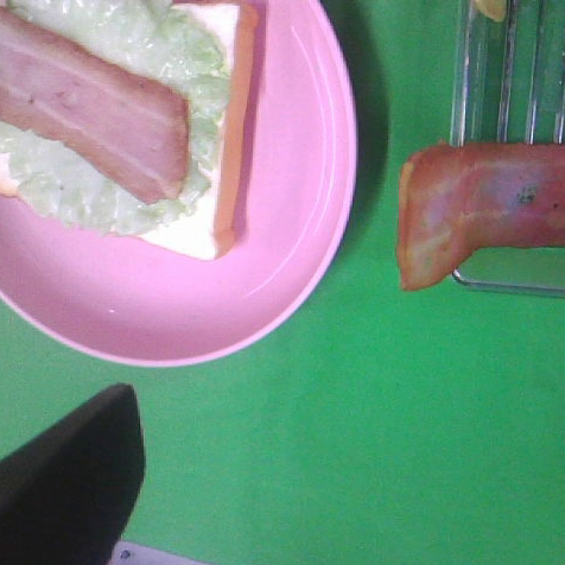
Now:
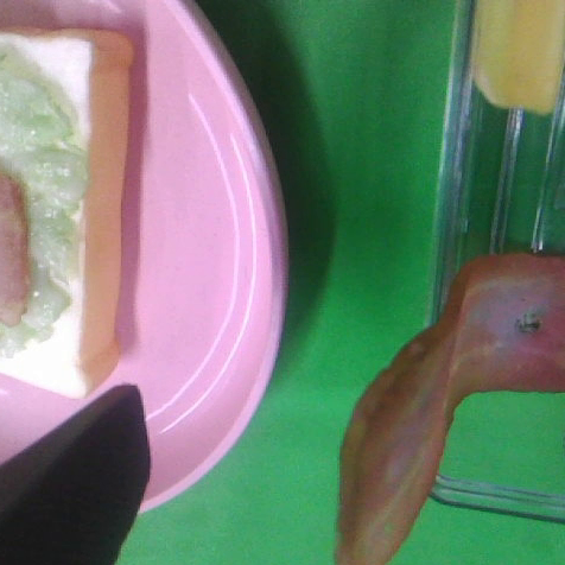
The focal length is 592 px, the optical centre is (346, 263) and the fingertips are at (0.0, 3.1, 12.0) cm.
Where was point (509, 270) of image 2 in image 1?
[509, 154]
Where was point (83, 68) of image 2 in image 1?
[233, 22]
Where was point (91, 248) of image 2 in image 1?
[227, 147]
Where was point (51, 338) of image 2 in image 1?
[195, 214]
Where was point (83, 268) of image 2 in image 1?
[221, 160]
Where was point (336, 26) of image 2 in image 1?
out of view
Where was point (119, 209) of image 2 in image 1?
[242, 127]
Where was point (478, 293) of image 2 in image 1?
[487, 168]
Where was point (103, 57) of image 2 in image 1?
[244, 17]
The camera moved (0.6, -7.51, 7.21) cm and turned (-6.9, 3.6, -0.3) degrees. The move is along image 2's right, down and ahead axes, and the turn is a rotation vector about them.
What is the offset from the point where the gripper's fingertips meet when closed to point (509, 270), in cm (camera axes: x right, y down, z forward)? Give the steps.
Same point in image 1: (509, 154)
Lens distortion: small
Corrected for the turn = (509, 154) rotated by (6.9, -3.6, 0.3) degrees = (475, 81)
Shift in y = 81 − 270 = -189 px
Pixels from centre = 81 − 263 = -182 px
Depth = (focal length × move down − pixels from centre × move ahead) ÷ shift = (592 × (-7.51) − (-182) × 7.21) ÷ (-189) = (-4445.92 − (-1312.22)) ÷ (-189) = -3133.7 ÷ (-189) = 16.6 cm
Right of the camera = (x − centre x) × depth ÷ focal length = (509 − 346) × 16.6 ÷ 592 = 4.6 cm
Down from the camera = (y − centre y) × depth ÷ focal length = (270 − 263) × 16.6 ÷ 592 = 0.2 cm
Offset = (right, down, depth) − fingertips = (4.6, 0.2, 16.6) − (0.0, 3.1, 12.0) = (4.6, -2.9, 4.6) cm
Would closing now pinch that exact spot? no
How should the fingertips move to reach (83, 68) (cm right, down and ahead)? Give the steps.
Same point in image 1: (233, 22)
Lens distortion: small
Corrected for the turn = (233, 22) rotated by (6.9, -3.6, 0.3) degrees = (187, -71)
Shift in y = -71 − 68 = -139 px
Pixels from centre = -71 − 263 = -334 px
Depth = (focal length × move down − pixels from centre × move ahead) ÷ shift = (592 × (-7.51) − (-334) × 7.21) ÷ (-139) = (-4445.92 − (-2408.14)) ÷ (-139) = -2037.78 ÷ (-139) = 14.7 cm
Right of the camera = (x − centre x) × depth ÷ focal length = (83 − 346) × 14.7 ÷ 592 = -6.5 cm
Down from the camera = (y − centre y) × depth ÷ focal length = (68 − 263) × 14.7 ÷ 592 = -4.8 cm
Offset = (right, down, depth) − fingertips = (-6.5, -4.8, 14.7) − (0.0, 3.1, 12.0) = (-6.5, -7.9, 2.7) cm
Would closing now pinch that exact spot? no
